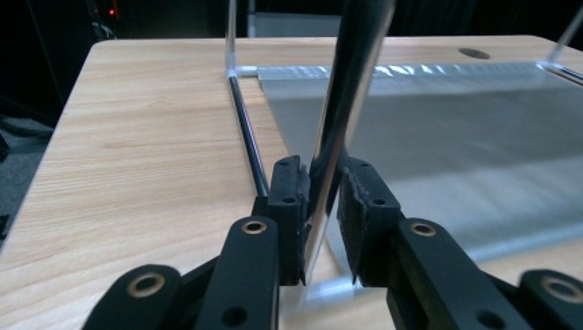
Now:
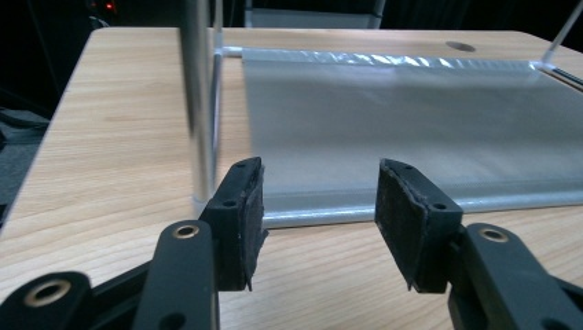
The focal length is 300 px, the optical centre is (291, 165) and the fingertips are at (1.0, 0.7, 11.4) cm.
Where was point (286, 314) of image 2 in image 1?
out of view
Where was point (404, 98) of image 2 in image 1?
[425, 112]
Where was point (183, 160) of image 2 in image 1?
[188, 193]
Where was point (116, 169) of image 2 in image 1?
[114, 206]
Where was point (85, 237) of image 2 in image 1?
[80, 293]
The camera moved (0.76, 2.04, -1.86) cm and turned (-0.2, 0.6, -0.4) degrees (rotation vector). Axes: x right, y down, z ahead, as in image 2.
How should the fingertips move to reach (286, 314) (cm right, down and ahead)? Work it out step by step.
In image 1: out of view, so can't triangulate
Depth by eye ≈ 13.7 cm
Right of the camera = (x - centre x) * depth / focal length = (286 - 291) * 13.7 / 300 = -0.2 cm
Down from the camera = (y - centre y) * depth / focal length = (314 - 165) * 13.7 / 300 = 6.8 cm
Offset = (right, down, depth) - fingertips = (-0.2, 6.8, 13.7) - (1.0, 0.7, 11.4) = (-1.2, 6.1, 2.3) cm
Between the fingers? no
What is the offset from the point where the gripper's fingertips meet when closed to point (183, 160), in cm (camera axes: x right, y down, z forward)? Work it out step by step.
In image 1: (188, 193)
Lens distortion: small
Without the rotation = (188, 193) rotated by (0.2, -0.6, 0.4) degrees = (184, 191)
Shift in y = 191 - 160 = 31 px
Pixels from centre = 191 - 165 = 26 px
Depth = (focal length * move down - pixels from centre * move ahead) / shift = (300 * 2.04 - 26 * (-1.86)) / 31 = (612 - (-48.36)) / 31 = 660.36 / 31 = 21.3 cm
Right of the camera = (x - centre x) * depth / focal length = (183 - 291) * 21.3 / 300 = -7.7 cm
Down from the camera = (y - centre y) * depth / focal length = (160 - 165) * 21.3 / 300 = -0.4 cm
Offset = (right, down, depth) - fingertips = (-7.7, -0.4, 21.3) - (1.0, 0.7, 11.4) = (-8.7, -1.1, 9.9) cm
Between the fingers? no
